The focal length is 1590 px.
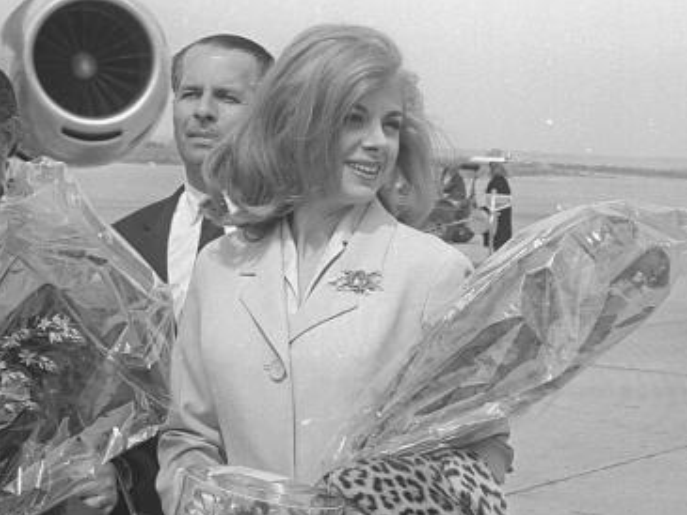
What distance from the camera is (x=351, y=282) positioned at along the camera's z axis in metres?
2.42

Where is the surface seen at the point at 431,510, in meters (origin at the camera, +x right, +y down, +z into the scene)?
(0.12, 0.36, 2.23)

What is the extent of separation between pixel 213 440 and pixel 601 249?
694mm

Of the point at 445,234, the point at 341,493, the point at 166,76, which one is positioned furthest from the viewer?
the point at 166,76

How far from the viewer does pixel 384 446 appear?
7.45ft

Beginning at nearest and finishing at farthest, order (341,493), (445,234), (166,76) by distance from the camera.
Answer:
(341,493)
(445,234)
(166,76)

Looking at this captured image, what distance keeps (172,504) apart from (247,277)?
0.37m

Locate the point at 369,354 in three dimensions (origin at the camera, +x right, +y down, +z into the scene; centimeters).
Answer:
(4, 14, 236)

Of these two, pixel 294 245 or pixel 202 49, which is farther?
pixel 202 49

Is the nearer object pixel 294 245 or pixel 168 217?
pixel 294 245

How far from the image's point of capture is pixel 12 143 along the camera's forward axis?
3.96 metres

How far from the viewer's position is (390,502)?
7.20 ft

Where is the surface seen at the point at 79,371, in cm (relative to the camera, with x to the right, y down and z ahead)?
(-38, 16, 234)

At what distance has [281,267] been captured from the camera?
2.49 m

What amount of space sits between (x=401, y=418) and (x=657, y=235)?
0.46 m

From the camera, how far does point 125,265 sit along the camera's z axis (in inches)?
93.3

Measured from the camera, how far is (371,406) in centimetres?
230

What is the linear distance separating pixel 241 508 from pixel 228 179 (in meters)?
0.62

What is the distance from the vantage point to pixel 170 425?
258 centimetres

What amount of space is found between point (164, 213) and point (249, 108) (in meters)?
0.87

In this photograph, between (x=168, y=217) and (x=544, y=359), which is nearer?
(x=544, y=359)

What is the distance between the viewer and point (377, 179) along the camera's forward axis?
8.06ft

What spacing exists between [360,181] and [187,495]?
573 mm
